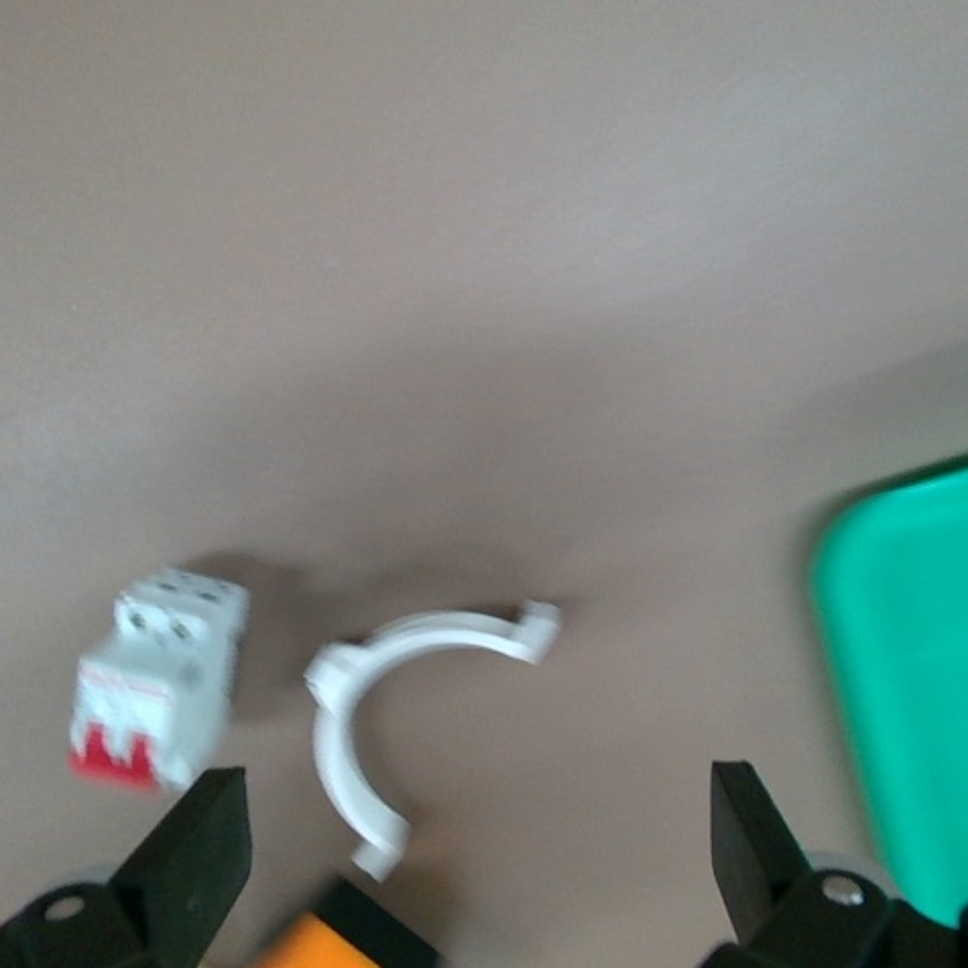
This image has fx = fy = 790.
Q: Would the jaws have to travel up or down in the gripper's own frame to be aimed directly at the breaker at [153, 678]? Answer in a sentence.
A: Move the gripper down.
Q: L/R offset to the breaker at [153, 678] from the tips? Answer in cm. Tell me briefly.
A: Should be 13.7cm to the left.
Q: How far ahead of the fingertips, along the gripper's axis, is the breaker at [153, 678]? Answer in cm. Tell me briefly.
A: Still 14.4cm.
